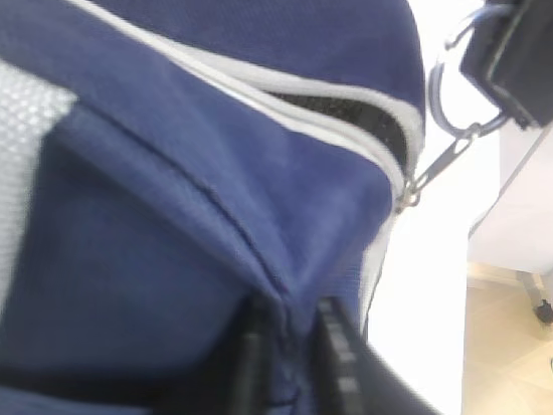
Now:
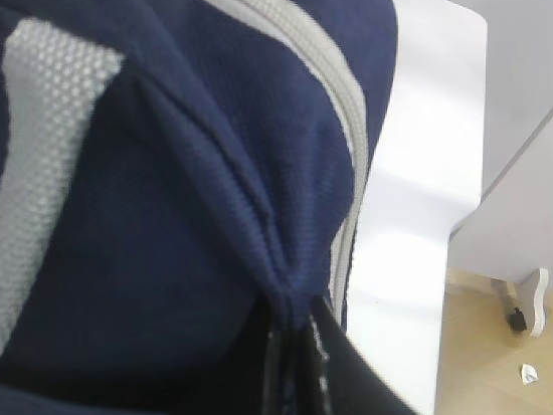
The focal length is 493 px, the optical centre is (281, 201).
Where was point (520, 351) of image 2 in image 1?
[550, 343]
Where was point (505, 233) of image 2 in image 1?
[527, 224]
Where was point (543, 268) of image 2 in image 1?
out of view
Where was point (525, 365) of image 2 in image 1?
out of view
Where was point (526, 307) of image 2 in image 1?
out of view
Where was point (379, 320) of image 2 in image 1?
[389, 319]
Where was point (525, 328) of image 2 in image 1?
out of view
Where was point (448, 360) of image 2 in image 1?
[476, 356]
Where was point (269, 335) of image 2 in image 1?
on the gripper
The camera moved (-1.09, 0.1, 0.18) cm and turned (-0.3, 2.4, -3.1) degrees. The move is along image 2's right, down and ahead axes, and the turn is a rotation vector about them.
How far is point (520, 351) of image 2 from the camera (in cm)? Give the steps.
Match in image 1: (550, 343)
Lens distortion: small
Corrected for the turn = (550, 343) rotated by (0.3, -2.4, 3.1) degrees = (516, 351)
Disparity in x = 516 - 520 = -4 px, too small to triangulate
Depth by eye ≈ 127.7 cm
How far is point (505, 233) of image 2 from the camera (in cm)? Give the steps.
Match in image 1: (527, 224)
Lens distortion: small
Corrected for the turn = (527, 224) rotated by (0.3, -2.4, 3.1) degrees = (500, 233)
Disparity in x = 500 - 505 = -5 px, too small to triangulate
Depth by eye ≈ 116.4 cm
